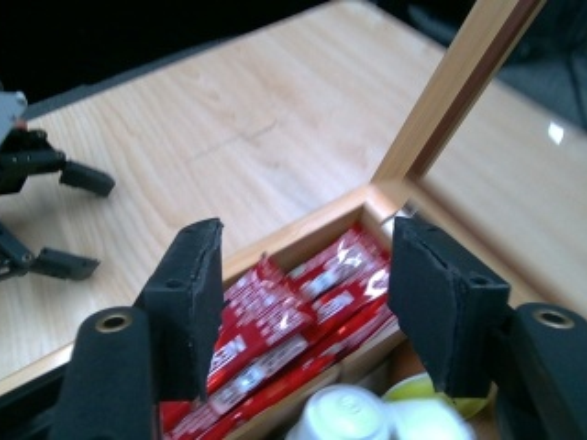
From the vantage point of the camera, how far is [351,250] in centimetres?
23.7

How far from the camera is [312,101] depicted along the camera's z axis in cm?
40.4

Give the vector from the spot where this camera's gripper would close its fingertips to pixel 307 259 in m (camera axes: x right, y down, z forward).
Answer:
(0.005, 0.015, 0.127)

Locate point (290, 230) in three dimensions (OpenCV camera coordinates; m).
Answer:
(-0.002, 0.006, 0.225)

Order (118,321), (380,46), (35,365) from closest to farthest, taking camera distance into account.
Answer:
(118,321), (35,365), (380,46)

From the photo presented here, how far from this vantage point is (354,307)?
8.43 inches

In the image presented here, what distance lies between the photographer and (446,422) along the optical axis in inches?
7.12

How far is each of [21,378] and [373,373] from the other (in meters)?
0.178

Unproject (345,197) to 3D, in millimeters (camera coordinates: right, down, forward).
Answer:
(31, -14, 239)

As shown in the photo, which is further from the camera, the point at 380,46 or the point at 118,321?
the point at 380,46

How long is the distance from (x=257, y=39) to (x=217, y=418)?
1.399 ft

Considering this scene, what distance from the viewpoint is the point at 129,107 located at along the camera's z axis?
40.7 cm

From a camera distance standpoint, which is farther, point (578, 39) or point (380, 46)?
point (578, 39)

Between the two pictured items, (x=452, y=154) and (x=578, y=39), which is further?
(x=578, y=39)

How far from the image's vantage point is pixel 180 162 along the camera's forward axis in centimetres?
35.9

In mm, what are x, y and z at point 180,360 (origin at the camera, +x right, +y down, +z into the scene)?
(-20, 25, 70)

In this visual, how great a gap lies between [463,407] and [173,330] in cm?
17.0

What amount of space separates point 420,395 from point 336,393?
4.3cm

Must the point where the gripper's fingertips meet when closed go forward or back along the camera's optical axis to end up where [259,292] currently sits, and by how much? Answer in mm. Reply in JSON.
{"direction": "forward", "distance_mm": 86}

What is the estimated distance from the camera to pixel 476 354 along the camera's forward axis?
0.248 feet

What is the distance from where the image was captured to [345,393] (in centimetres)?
18.0

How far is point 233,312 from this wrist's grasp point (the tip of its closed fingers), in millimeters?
101

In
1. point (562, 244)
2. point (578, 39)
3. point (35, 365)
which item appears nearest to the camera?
point (35, 365)

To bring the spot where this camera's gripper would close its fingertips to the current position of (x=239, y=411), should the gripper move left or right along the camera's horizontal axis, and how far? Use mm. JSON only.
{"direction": "left", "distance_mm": 27}

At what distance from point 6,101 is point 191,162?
155mm

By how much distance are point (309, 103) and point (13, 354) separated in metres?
0.327

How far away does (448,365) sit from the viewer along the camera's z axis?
0.077 m
